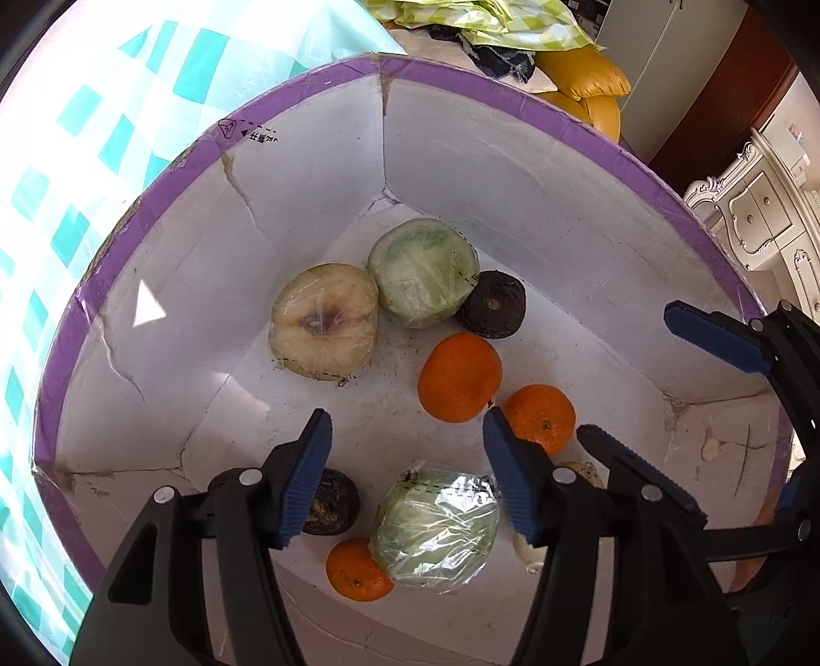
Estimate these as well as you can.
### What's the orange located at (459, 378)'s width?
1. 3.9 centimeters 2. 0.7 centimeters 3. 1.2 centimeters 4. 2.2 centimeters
1

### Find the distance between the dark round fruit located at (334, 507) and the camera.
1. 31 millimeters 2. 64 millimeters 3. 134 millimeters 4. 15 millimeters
3

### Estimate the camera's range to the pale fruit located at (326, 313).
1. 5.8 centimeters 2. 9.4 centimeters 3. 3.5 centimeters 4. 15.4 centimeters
4

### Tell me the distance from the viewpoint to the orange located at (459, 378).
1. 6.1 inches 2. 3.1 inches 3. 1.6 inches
1

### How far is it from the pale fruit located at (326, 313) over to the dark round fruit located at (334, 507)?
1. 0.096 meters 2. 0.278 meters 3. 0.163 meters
1

